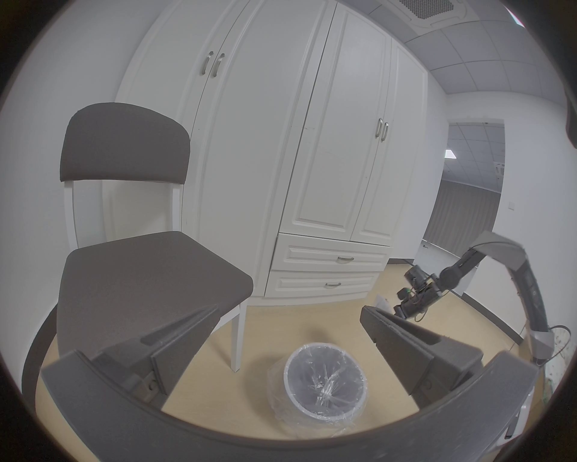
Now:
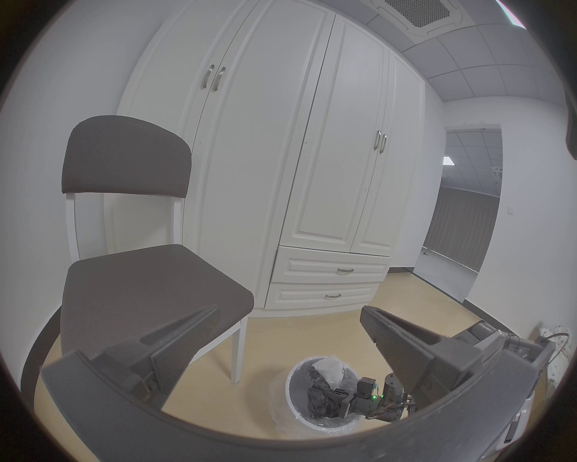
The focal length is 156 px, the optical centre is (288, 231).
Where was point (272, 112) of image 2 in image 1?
[272, 98]
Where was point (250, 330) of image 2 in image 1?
[249, 318]
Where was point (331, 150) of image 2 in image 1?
[332, 136]
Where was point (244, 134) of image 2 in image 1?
[243, 120]
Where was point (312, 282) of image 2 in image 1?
[312, 270]
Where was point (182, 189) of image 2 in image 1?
[181, 175]
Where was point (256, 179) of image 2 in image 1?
[255, 165]
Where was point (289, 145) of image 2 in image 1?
[289, 131]
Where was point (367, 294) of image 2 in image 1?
[367, 283]
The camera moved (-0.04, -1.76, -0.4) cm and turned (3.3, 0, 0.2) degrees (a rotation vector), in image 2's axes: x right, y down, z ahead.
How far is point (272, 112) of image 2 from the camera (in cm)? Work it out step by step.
In image 1: (272, 98)
Lens distortion: too large to triangulate
Depth ≈ 50.3 cm
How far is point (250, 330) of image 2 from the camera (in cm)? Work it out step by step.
In image 1: (249, 318)
Lens distortion: too large to triangulate
Depth ≈ 69.3 cm
